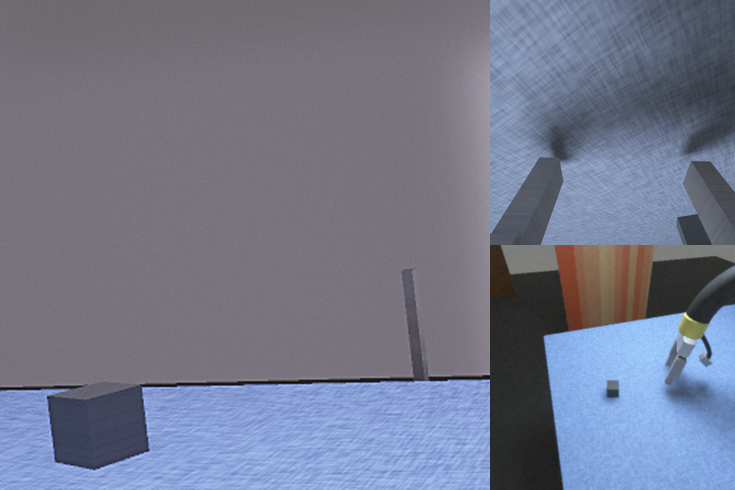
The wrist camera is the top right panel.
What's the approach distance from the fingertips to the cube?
Approximately 1.4 inches.
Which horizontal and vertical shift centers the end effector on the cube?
4.1 inches to the right and 6.0 inches down.
